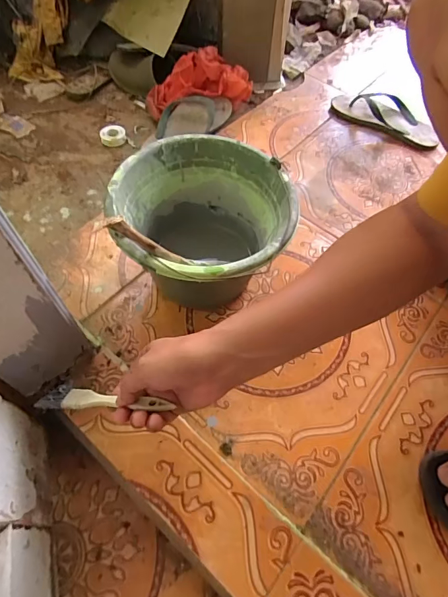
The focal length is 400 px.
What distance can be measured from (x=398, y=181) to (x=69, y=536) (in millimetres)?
782

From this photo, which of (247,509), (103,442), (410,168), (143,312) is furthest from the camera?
(410,168)

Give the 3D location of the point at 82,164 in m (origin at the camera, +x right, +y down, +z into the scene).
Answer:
(-0.281, -0.271, 0.795)

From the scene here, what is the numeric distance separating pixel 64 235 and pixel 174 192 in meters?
0.22

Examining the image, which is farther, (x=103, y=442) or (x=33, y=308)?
(x=103, y=442)

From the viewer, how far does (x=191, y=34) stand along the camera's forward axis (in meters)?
0.95

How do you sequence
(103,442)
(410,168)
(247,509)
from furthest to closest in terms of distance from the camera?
(410,168) > (103,442) > (247,509)

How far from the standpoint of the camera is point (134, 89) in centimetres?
90.7

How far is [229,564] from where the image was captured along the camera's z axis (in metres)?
0.45

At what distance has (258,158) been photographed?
560mm

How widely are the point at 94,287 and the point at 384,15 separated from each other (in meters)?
1.17

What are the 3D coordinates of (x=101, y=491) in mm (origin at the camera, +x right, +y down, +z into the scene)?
(-150, 235, 528)

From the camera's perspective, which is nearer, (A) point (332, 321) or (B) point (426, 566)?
(A) point (332, 321)

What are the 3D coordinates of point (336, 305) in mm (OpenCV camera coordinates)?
(107, 5, 377)

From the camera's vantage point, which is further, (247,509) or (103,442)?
(103,442)

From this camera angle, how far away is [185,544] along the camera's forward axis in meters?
0.46

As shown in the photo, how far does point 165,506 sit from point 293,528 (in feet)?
0.50

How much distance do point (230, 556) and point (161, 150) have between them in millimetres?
505

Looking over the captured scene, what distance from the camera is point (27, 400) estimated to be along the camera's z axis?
49.2cm

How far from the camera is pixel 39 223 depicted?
0.72 meters

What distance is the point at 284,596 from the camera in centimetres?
43.4

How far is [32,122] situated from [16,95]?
0.386ft

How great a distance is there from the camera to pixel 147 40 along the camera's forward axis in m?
0.86
